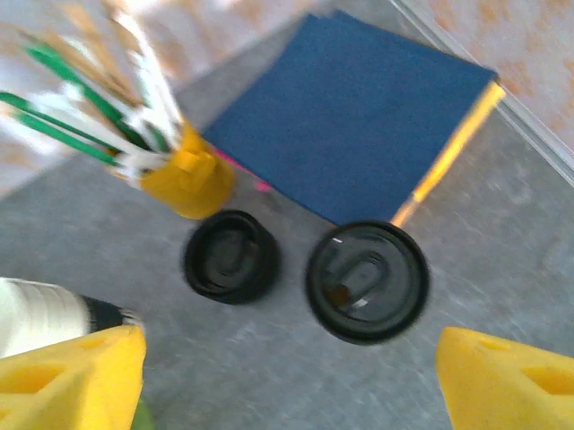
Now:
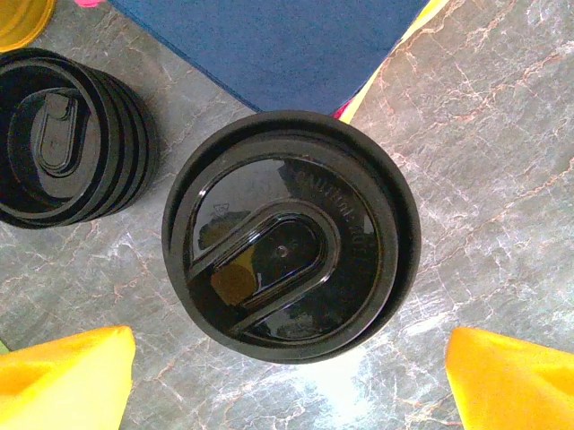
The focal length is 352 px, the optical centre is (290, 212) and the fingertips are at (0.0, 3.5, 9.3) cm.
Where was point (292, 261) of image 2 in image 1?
[368, 282]
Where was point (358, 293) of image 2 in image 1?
[401, 294]
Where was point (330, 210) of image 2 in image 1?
[385, 256]
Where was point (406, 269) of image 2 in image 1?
[425, 295]
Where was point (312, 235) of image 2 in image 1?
[377, 269]
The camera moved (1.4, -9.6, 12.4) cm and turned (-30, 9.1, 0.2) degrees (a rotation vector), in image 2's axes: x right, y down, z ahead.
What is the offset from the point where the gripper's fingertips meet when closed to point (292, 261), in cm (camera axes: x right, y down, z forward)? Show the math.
Same point in image 1: (368, 282)
Lens distortion: small
Without the rotation = (368, 282) rotated by (30, -9.1, -0.2) degrees = (311, 92)
Parallax in y = 92 - 261 = -169 px
Pixels from centre = 92 - 212 = -120 px
Depth = (focal length × move down - pixels from centre × move ahead) / parallax = (352 × (-9.6) - (-120) × 12.4) / (-169) = (-3379.2 - (-1488)) / (-169) = -1891.2 / (-169) = 11.2 cm
Right of the camera = (x - centre x) × depth / focal length = (292 - 290) × 11.2 / 352 = 0.1 cm
Down from the camera = (y - centre y) × depth / focal length = (261 - 212) × 11.2 / 352 = 1.6 cm
From the fingertips = (right, down, depth) - fingertips = (0.1, 1.6, 11.2) - (0.0, 3.5, 9.3) = (0.1, -1.9, 1.9) cm
Would the fingertips close on that exact spot? no
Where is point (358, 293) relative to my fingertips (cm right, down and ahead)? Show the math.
Same point in image 1: (401, 294)
Lens distortion: small
Without the rotation = (401, 294) rotated by (30, -9.1, -0.2) degrees = (342, 105)
Parallax in y = 105 - 293 = -188 px
Pixels from centre = 105 - 212 = -107 px
Depth = (focal length × move down - pixels from centre × move ahead) / parallax = (352 × (-9.6) - (-107) × 12.4) / (-188) = (-3379.2 - (-1326.8)) / (-188) = -2052.4 / (-188) = 10.9 cm
Right of the camera = (x - centre x) × depth / focal length = (358 - 290) × 10.9 / 352 = 2.1 cm
Down from the camera = (y - centre y) × depth / focal length = (293 - 212) × 10.9 / 352 = 2.5 cm
From the fingertips = (right, down, depth) - fingertips = (2.1, 2.5, 10.9) - (0.0, 3.5, 9.3) = (2.1, -1.0, 1.6) cm
Would the fingertips close on that exact spot? no
